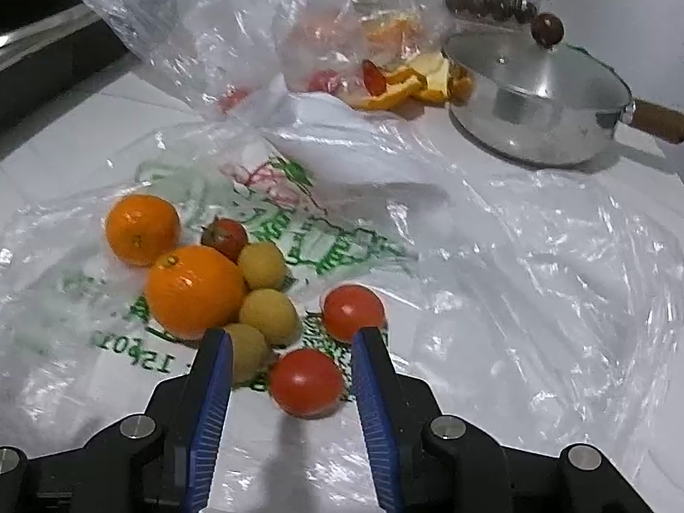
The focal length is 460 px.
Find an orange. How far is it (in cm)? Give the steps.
Location: (195, 289)
Edge pixels: (151, 311), (237, 268)
Span in pixels = sqrt((237 - 151)^2 + (311 - 268)^2) = 96 px
Real span: about 4.4 cm
Distance from the camera = focal length * real span / span in pixels = 460 * 4.4 / 96 = 21.1 cm
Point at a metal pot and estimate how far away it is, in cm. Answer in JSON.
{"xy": [540, 106], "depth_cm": 29.0}
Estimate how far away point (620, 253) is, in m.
0.163
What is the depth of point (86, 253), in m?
0.257
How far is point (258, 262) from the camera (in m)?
0.226
